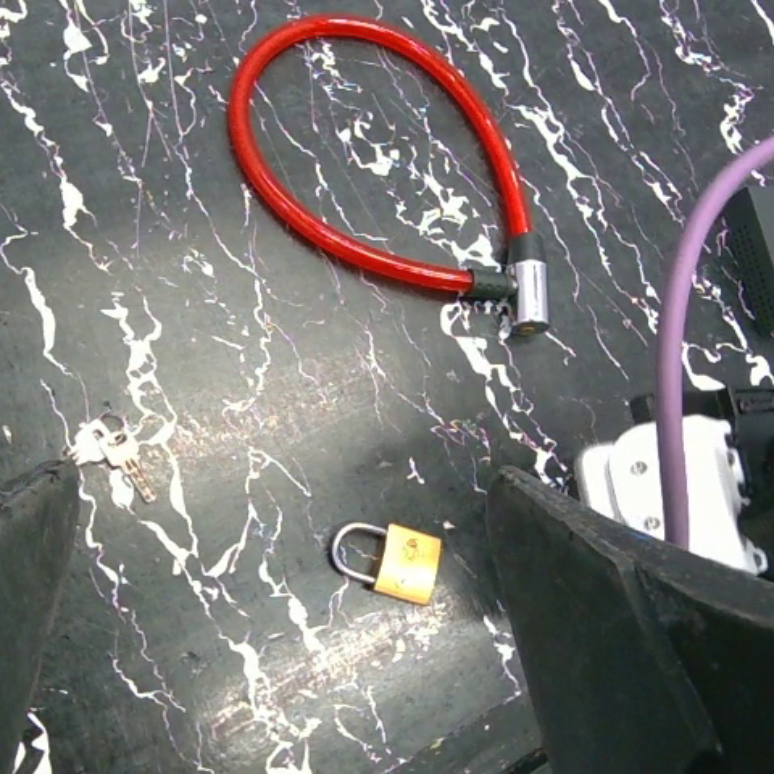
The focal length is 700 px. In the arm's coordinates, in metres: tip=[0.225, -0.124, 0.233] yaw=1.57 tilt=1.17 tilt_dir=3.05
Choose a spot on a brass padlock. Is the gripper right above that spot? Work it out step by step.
Brass padlock: at (410, 560)
Spot straight below the gripper: (187, 543)
Error right in the picture: about 0.116 m
Error up in the picture: about -0.008 m
Picture right, in the arm's axes = (cos(yaw), sin(yaw)) = (cos(1.57), sin(1.57)) = (0.001, 1.000)
Picture up, in the arm's axes = (-sin(yaw), cos(yaw)) = (-1.000, 0.001)
Move = error right * picture right + error up * picture up = 0.116 * (0.001, 1.000) + (-0.008) * (-1.000, 0.001) = (0.008, 0.116) m
Goal = tip + move = (0.225, -0.124) + (0.008, 0.116) = (0.233, -0.008) m
Distance to move = sqrt(0.008^2 + 0.116^2) = 0.116 m
Lined up (within 0.02 m)? 0.116 >= 0.02, so no
